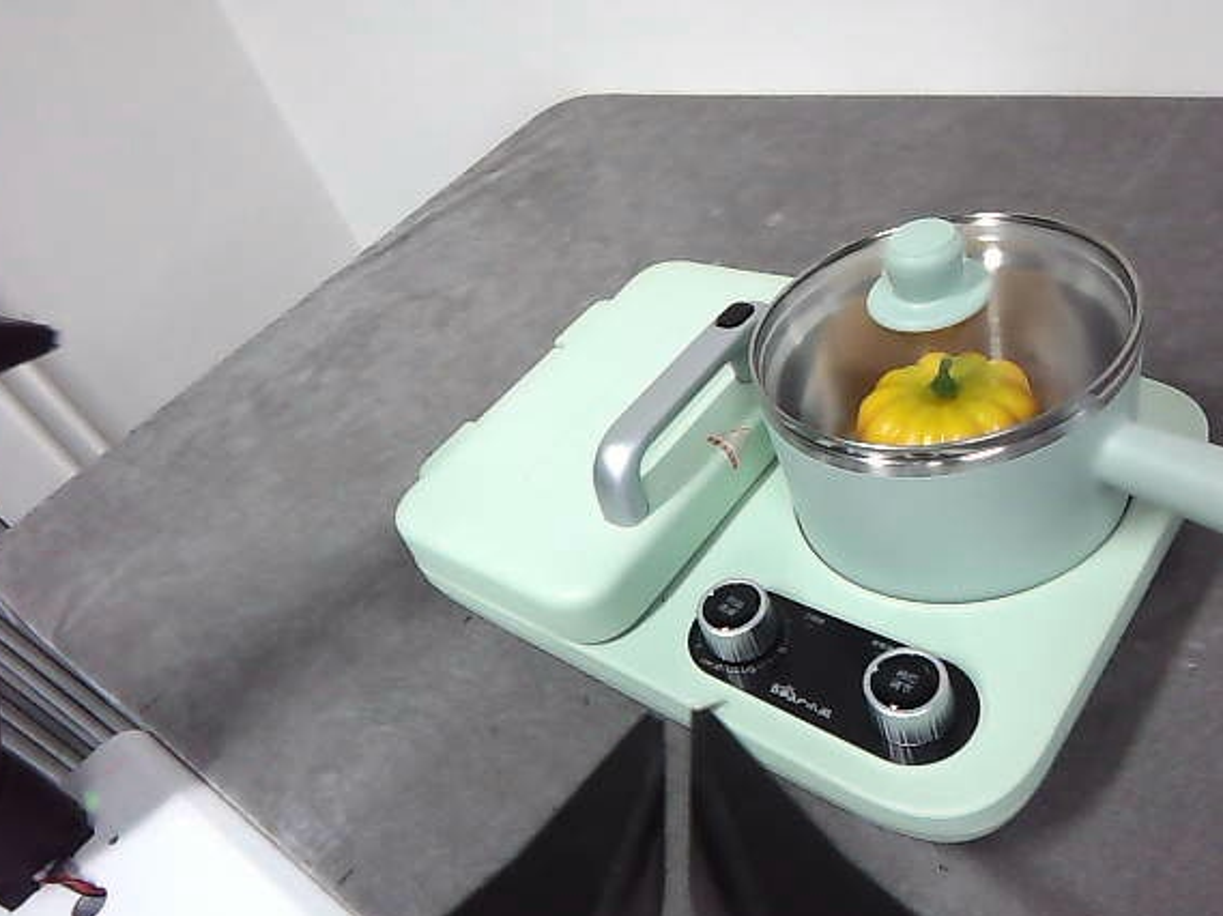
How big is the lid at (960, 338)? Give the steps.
Physical size ≈ 15.1 cm
Endpoints: (762, 382), (1138, 300)
Size in the image = √((1138 − 762)² + (382 − 300)²) = 385 px
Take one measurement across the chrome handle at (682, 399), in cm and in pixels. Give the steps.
Physical size ≈ 13.1 cm
Endpoints: (600, 506), (757, 304)
Size in the image = √((757 − 600)² + (506 − 304)²) = 256 px
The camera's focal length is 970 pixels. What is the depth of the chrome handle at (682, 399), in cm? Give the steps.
Depth = focal length × physical size ÷ size in the image = 970 × 13.1 ÷ 256 = 49.6 cm
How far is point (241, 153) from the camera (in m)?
1.439
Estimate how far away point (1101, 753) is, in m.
0.409
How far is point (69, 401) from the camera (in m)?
1.396
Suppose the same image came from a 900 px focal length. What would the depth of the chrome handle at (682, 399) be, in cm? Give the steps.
Depth = focal length × physical size ÷ size in the image = 900 × 13.1 ÷ 256 = 46.1 cm
